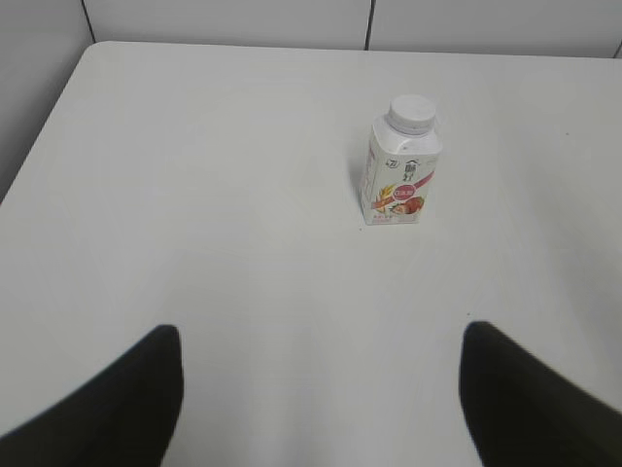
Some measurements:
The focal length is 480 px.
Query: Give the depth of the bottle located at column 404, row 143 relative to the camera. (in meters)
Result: 0.359
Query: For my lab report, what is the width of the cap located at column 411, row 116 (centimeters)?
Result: 3.4
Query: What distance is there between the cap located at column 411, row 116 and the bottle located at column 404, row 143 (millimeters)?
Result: 21
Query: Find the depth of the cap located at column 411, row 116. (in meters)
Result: 0.348
